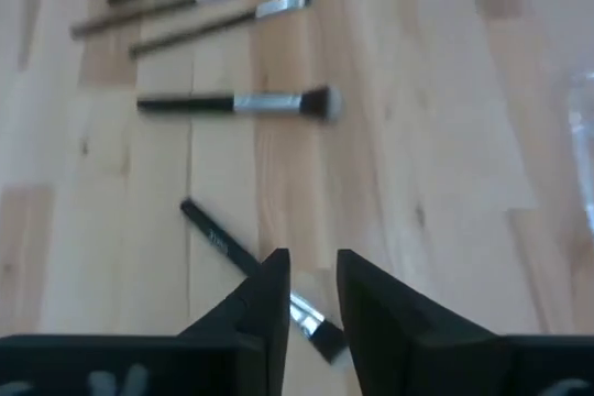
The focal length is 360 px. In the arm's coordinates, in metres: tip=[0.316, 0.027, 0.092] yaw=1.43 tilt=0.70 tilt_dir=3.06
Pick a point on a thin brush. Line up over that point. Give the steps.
Thin brush: at (226, 23)
Where the gripper would land: (305, 291)
Error right in the image ≈ -0.058 m
Error up in the image ≈ 0.204 m
Image right, in the arm's axes = (cos(yaw), sin(yaw)) = (cos(1.43), sin(1.43)) = (0.140, 0.990)
Image up, in the arm's axes = (-sin(yaw), cos(yaw)) = (-0.990, 0.140)
Move = error right * image right + error up * image up = -0.058 * (0.140, 0.990) + 0.204 * (-0.990, 0.140) = (-0.210, -0.029) m
Target = tip + move = (0.316, 0.027) + (-0.210, -0.029) = (0.106, -0.002) m
Distance to move = sqrt((-0.210)^2 + (-0.029)^2) = 0.212 m
Lined up to begin with (within 0.02 m)? 0.212 >= 0.02, so no
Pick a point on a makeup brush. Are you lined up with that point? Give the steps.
Makeup brush: at (316, 103)
Where the gripper would land: (305, 291)
Error right in the image ≈ 0.010 m
Error up in the image ≈ 0.122 m
Image right, in the arm's axes = (cos(yaw), sin(yaw)) = (cos(1.43), sin(1.43)) = (0.140, 0.990)
Image up, in the arm's axes = (-sin(yaw), cos(yaw)) = (-0.990, 0.140)
Move = error right * image right + error up * image up = 0.010 * (0.140, 0.990) + 0.122 * (-0.990, 0.140) = (-0.119, 0.027) m
Target = tip + move = (0.316, 0.027) + (-0.119, 0.027) = (0.197, 0.054) m
Distance to move = sqrt((-0.119)^2 + 0.027^2) = 0.122 m
Lined up (within 0.02 m)? 0.122 >= 0.02, so no
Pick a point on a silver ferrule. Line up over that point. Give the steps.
Silver ferrule: at (264, 102)
Where the gripper would land: (305, 291)
Error right in the image ≈ -0.026 m
Error up in the image ≈ 0.126 m
Image right, in the arm's axes = (cos(yaw), sin(yaw)) = (cos(1.43), sin(1.43)) = (0.140, 0.990)
Image up, in the arm's axes = (-sin(yaw), cos(yaw)) = (-0.990, 0.140)
Move = error right * image right + error up * image up = -0.026 * (0.140, 0.990) + 0.126 * (-0.990, 0.140) = (-0.128, -0.008) m
Target = tip + move = (0.316, 0.027) + (-0.128, -0.008) = (0.188, 0.019) m
Distance to move = sqrt((-0.128)^2 + (-0.008)^2) = 0.128 m
Lined up to begin with (within 0.02 m)? 0.128 >= 0.02, so no
